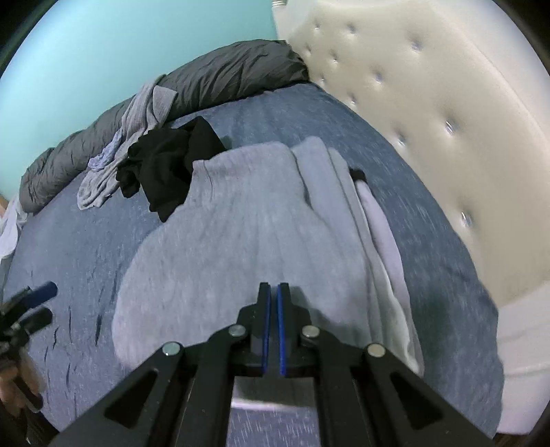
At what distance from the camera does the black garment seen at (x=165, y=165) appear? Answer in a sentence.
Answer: The z-distance from the camera to the black garment seen at (x=165, y=165) is 37.2 cm.
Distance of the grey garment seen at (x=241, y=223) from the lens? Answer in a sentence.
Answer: From where the picture was taken, the grey garment seen at (x=241, y=223) is about 17.9 cm away.
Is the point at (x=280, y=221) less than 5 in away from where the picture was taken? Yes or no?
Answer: no
